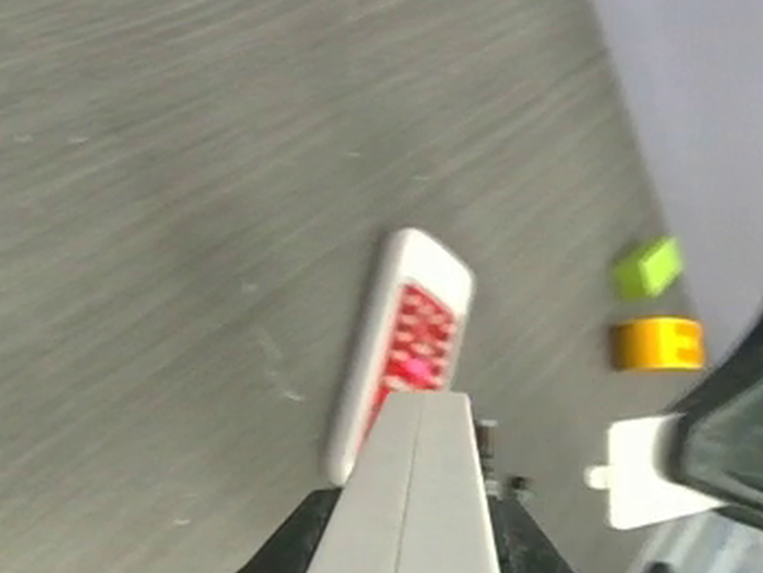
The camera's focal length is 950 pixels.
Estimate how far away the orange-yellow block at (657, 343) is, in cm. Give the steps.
Physical size ≈ 5.7 cm
Endpoints: (614, 345), (702, 342)
Size in the image = √((702 - 614)² + (345 - 342)²) = 88 px
Depth = focal length × physical size / size in the image = 950 × 5.7 / 88 = 61.5 cm
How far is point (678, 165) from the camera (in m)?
0.694
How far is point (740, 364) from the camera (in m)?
0.236
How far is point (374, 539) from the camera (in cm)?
10.2
